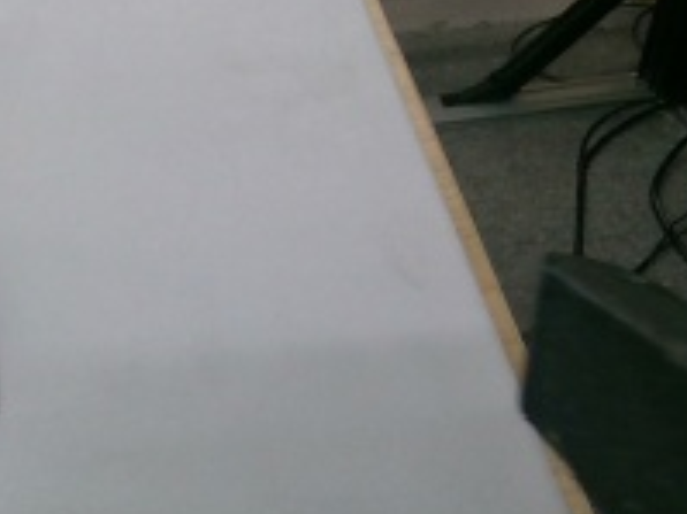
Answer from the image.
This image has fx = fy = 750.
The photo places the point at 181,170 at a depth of 8.1in.
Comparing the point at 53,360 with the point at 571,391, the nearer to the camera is the point at 571,391.
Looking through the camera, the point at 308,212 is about 7.5in away.
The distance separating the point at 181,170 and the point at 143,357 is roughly 2.6in.
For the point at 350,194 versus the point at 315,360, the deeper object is the point at 350,194.
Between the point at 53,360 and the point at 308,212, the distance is 2.8in.
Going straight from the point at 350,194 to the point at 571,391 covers 4.2in.
